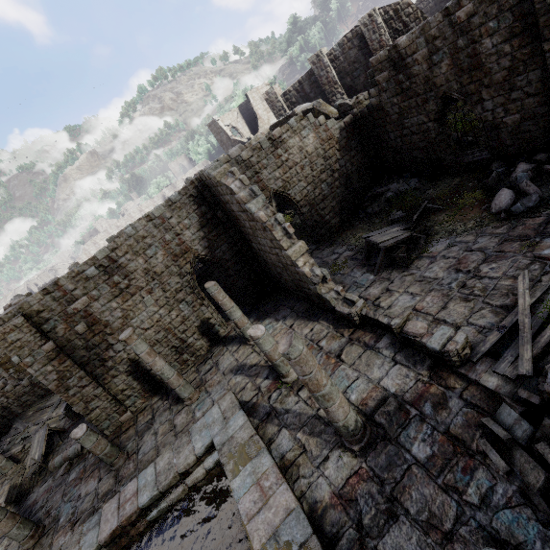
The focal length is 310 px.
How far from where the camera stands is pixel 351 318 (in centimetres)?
1047

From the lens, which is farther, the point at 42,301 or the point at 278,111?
the point at 278,111

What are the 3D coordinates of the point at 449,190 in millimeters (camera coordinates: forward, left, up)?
(13964, -8040, 3923)

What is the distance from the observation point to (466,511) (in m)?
5.45

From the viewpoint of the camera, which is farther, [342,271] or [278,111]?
[278,111]

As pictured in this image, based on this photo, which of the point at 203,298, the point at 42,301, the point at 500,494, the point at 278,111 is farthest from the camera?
the point at 278,111

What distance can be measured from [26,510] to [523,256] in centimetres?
2111

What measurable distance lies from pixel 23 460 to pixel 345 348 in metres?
19.8

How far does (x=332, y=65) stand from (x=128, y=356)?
80.2 feet

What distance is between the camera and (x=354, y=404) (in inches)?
327

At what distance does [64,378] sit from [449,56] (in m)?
20.2

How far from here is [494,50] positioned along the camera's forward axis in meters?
10.4

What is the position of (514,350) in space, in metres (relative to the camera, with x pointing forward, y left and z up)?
(6.82, -5.28, -1.65)

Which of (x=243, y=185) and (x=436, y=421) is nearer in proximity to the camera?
(x=436, y=421)

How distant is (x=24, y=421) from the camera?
67.0ft

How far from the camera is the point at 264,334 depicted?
975cm

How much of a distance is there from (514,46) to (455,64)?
6.48 feet

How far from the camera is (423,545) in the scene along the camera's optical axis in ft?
17.8

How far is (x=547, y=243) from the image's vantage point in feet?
28.9

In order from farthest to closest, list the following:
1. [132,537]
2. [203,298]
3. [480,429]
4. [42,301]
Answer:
[203,298] → [42,301] → [132,537] → [480,429]

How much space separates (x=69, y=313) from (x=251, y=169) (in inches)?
410

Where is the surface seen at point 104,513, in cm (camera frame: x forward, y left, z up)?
(1002, 538, -745)

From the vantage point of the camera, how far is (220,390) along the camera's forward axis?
12347mm
